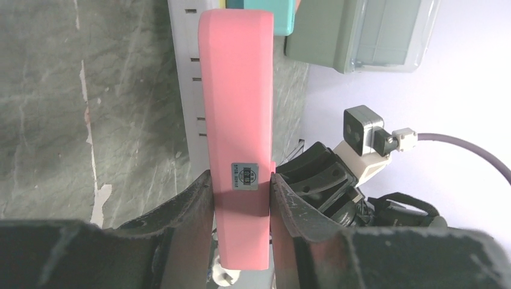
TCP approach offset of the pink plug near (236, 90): 0.012 m
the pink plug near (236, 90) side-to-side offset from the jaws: left 0.002 m
